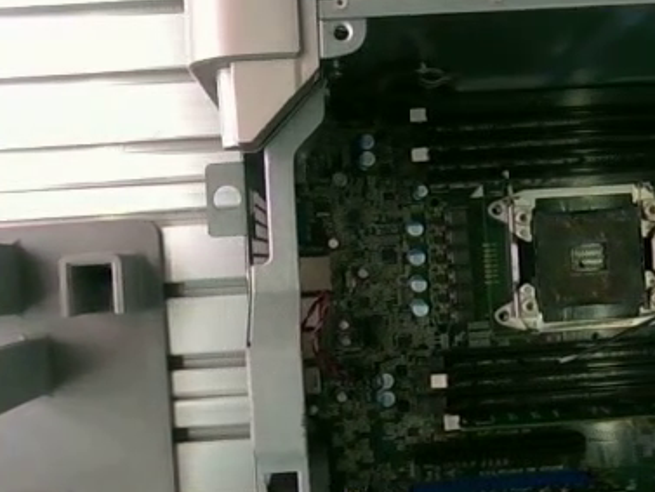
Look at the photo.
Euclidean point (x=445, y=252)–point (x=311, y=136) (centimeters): 14.9
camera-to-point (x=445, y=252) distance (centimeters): 36.2
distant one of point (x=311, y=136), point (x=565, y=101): point (x=565, y=101)
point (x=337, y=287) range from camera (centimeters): 36.1
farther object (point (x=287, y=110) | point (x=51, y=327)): point (x=51, y=327)
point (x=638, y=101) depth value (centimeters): 36.3
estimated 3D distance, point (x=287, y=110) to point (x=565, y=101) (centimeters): 20.1
